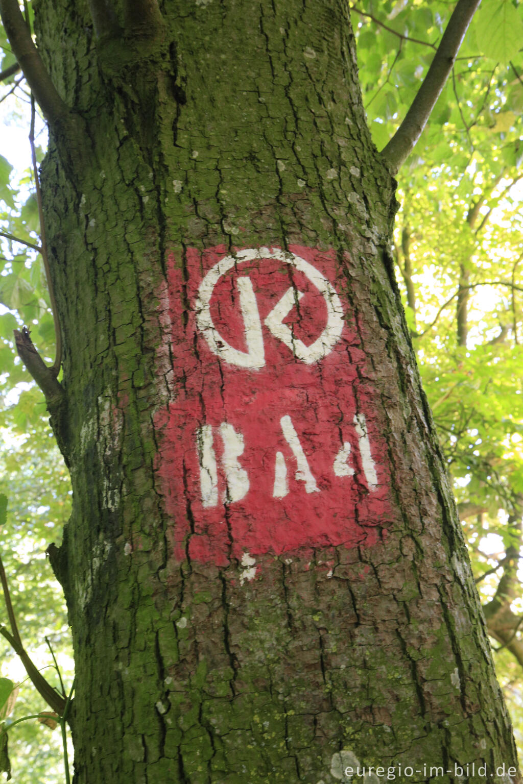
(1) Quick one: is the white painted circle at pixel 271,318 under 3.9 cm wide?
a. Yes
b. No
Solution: b. No
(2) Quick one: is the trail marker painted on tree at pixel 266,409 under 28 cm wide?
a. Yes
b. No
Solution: a. Yes
